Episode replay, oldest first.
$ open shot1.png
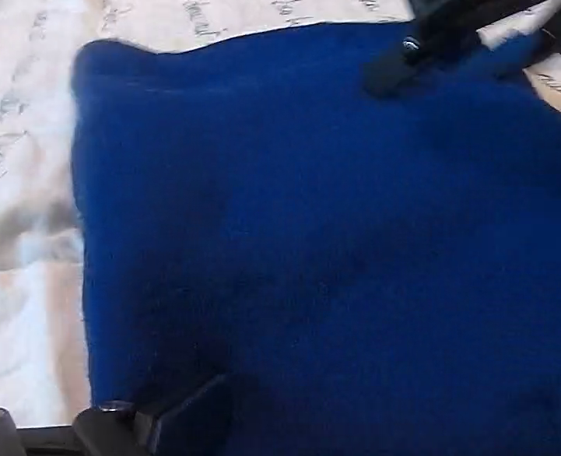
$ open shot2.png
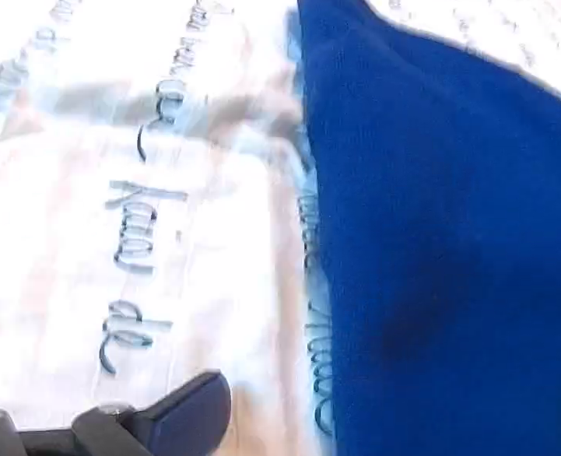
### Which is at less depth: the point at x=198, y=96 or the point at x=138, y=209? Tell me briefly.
The point at x=138, y=209, it seems.

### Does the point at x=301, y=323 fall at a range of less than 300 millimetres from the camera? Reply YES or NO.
YES

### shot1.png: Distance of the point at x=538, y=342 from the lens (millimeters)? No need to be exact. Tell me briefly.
Depth: 151 millimetres.

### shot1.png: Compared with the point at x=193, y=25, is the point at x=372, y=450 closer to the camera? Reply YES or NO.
YES

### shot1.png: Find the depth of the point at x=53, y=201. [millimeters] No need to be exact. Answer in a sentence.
I'd say 240 millimetres.

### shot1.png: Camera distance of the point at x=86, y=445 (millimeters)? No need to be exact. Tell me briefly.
89 millimetres.

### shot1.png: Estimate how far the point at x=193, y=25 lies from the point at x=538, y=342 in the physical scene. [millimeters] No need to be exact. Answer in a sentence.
They're about 350 millimetres apart.

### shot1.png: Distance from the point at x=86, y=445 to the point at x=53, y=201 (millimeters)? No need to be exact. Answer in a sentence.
The distance is about 172 millimetres.

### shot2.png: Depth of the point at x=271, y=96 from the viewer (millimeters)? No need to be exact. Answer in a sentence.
It's 251 millimetres away.

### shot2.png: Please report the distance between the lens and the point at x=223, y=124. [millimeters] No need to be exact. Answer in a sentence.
That's 229 millimetres.

